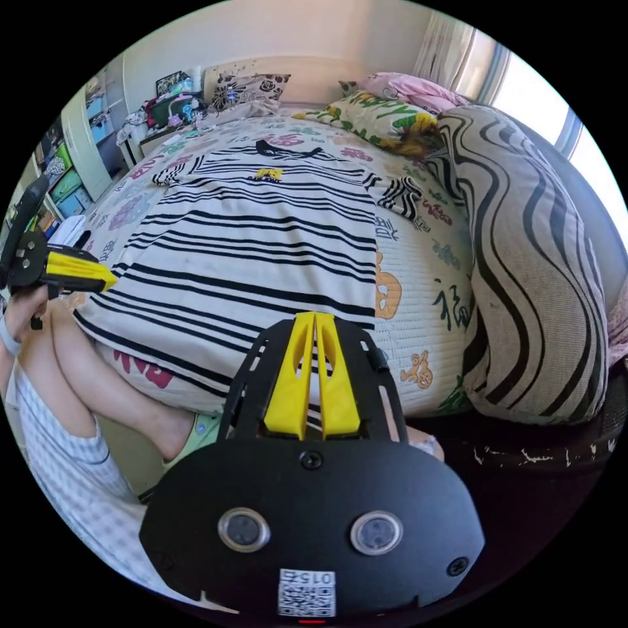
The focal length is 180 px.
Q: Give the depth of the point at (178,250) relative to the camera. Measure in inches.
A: Roughly 9.6 in from the viewpoint.
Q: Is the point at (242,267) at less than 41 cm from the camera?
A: Yes
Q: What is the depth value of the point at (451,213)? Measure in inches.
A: About 16.4 in from the camera.
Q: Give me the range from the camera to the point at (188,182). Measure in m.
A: Roughly 0.316 m.
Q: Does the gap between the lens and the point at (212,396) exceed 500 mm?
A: No
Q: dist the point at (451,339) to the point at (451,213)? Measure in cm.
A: My estimate is 44.3 cm.
